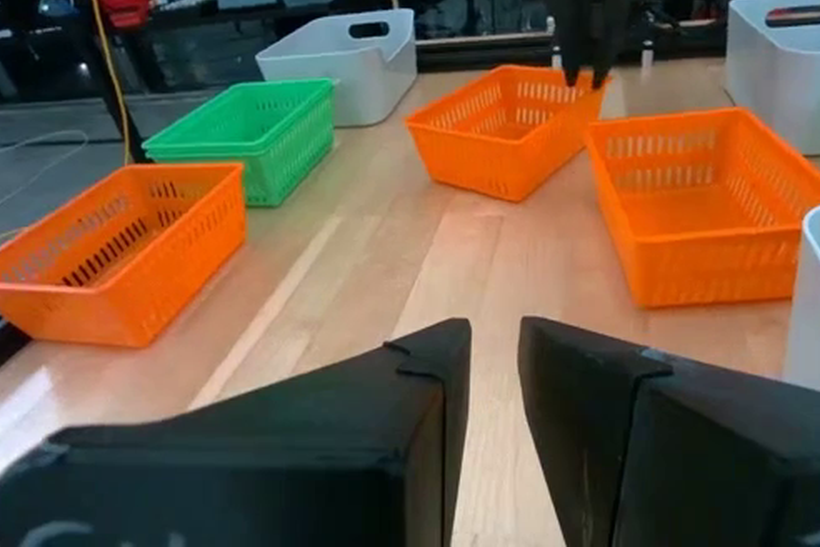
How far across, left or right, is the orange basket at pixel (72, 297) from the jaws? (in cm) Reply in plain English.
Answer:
To line the gripper up with the orange basket at pixel (72, 297), it needs to move 22.8 cm to the left.
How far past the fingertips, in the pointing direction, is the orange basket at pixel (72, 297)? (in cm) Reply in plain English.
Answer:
The axial distance from the jaws to the orange basket at pixel (72, 297) is 18.5 cm.
